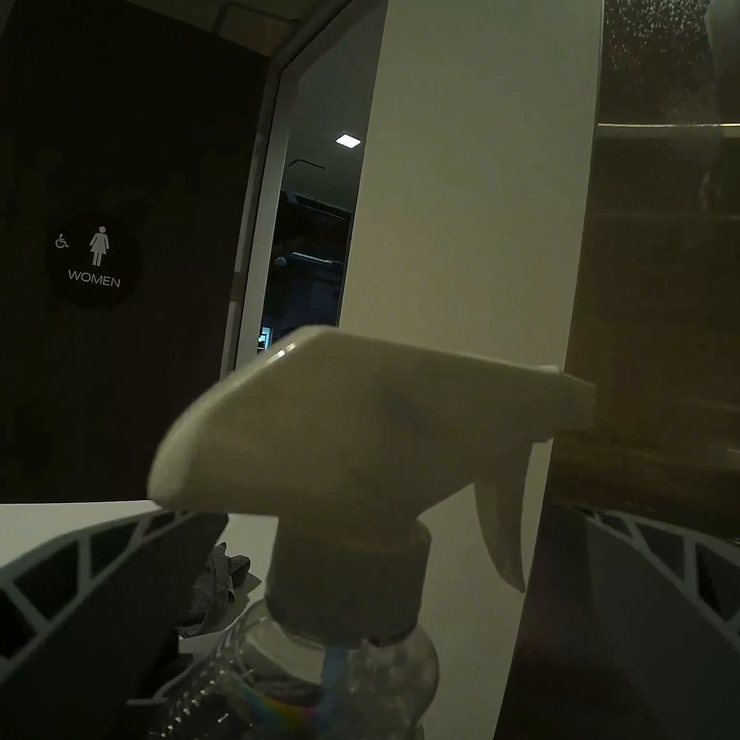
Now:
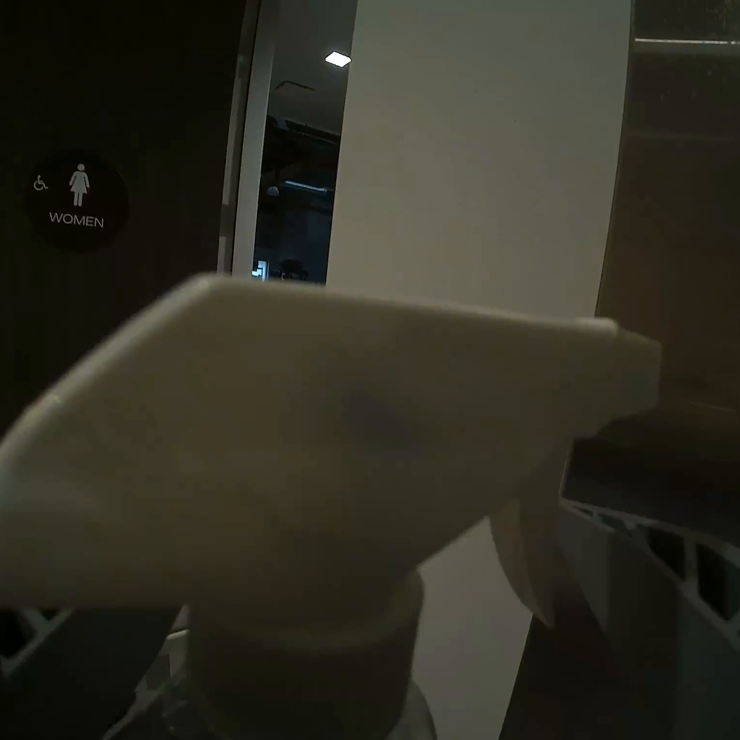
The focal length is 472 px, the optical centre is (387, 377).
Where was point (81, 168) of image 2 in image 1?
[102, 230]
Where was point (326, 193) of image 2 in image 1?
[332, 265]
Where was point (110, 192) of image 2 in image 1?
[128, 254]
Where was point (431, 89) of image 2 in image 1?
[435, 173]
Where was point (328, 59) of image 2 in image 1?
[339, 141]
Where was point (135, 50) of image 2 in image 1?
[160, 123]
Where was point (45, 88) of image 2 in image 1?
[72, 152]
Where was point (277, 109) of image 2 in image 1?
[289, 185]
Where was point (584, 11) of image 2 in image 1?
[565, 107]
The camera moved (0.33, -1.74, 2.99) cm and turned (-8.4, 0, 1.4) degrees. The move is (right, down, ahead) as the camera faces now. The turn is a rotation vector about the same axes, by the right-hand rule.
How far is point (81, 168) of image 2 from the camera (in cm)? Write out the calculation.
Match in image 1: (102, 230)
Lens distortion: too large to triangulate
Estimated depth ~ 129.8 cm
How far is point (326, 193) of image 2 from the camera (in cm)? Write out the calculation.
Match in image 1: (332, 265)
Lens distortion: small
Corrected for the turn = (332, 265) rotated by (8.4, 0, -1.4) degrees = (326, 190)
Disparity in y = 190 - 193 = -3 px, too small to triangulate
Estimated depth ~ 415.7 cm
